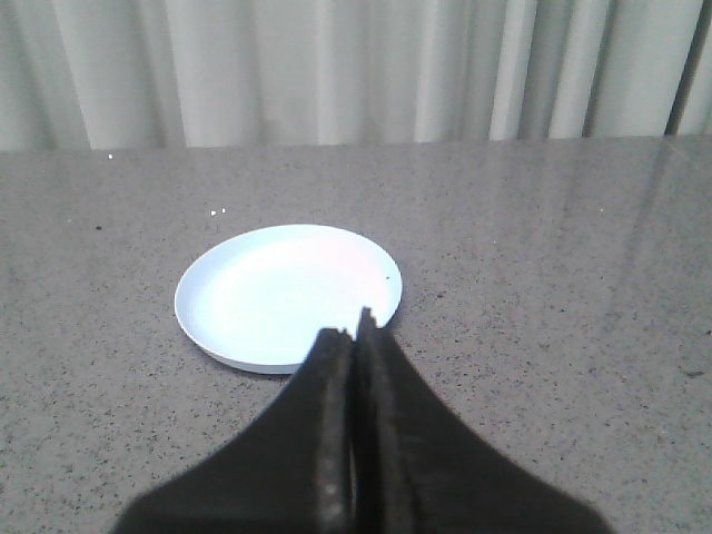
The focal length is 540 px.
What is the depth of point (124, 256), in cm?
53.2
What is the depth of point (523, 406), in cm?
36.9
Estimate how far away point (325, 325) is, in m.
0.440
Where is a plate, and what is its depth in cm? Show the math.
Position in the image: (256, 299)
Opposite edges: (193, 340), (377, 244)
Apparent size = sqrt((377 - 193)**2 + (340 - 244)**2) = 208 px
True size ~ 18.3 cm
Depth = focal length * true size / apparent size = 540 * 18.3 / 208 = 47.5 cm
